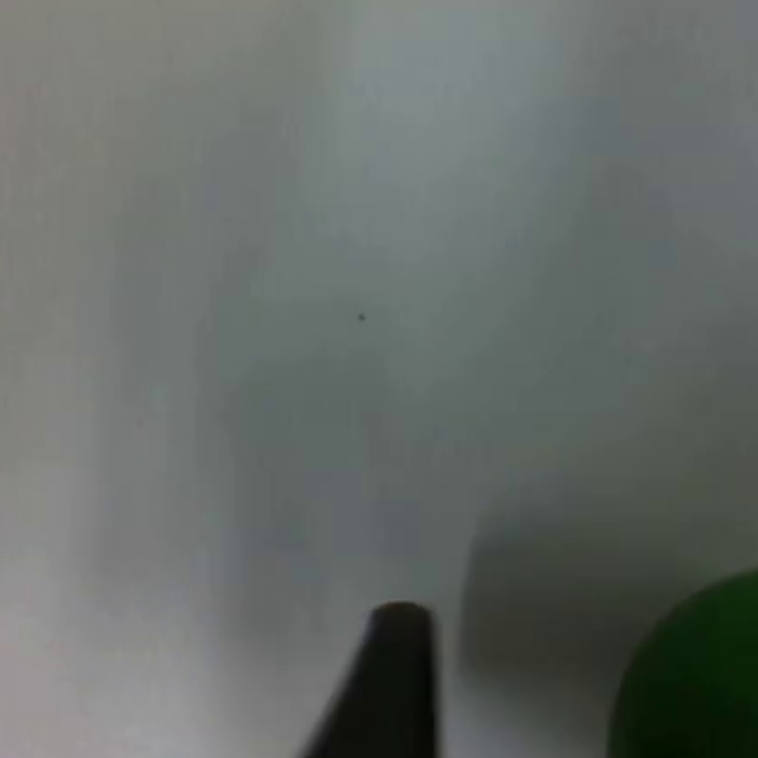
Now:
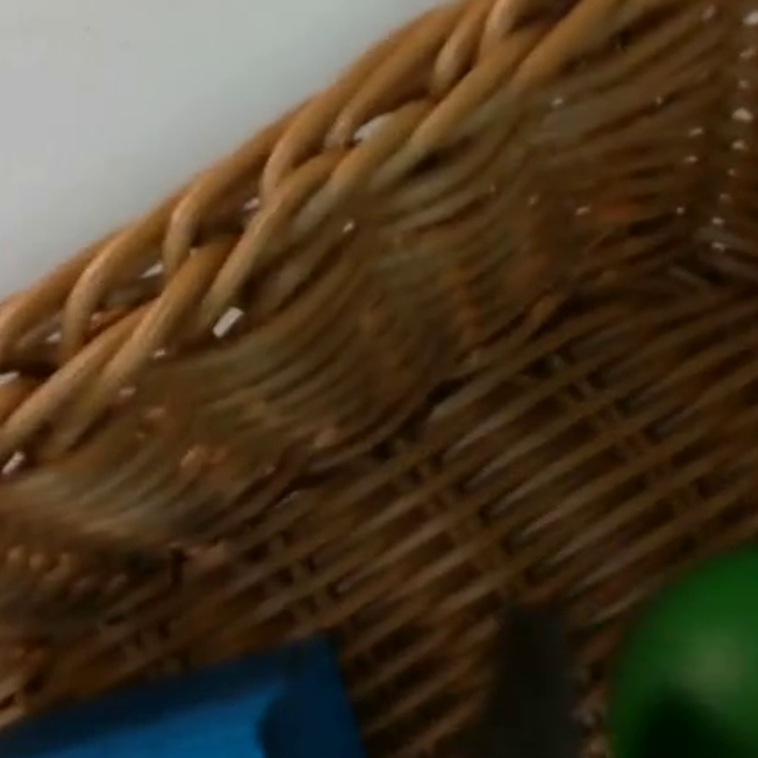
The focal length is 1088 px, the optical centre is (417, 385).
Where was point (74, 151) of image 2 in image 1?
out of view
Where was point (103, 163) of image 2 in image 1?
out of view
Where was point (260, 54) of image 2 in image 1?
out of view
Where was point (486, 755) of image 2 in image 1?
on the gripper
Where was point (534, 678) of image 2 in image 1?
on the gripper
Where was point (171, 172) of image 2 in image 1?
out of view
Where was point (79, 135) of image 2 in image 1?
out of view
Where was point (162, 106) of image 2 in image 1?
out of view
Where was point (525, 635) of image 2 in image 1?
on the gripper
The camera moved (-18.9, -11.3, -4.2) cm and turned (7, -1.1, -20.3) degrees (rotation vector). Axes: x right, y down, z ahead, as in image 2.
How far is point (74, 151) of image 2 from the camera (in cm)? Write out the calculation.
Match in image 1: out of view, so can't triangulate
Depth ≈ 17.8 cm
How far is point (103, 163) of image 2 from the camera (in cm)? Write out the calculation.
Match in image 1: out of view, so can't triangulate
Depth ≈ 17.8 cm
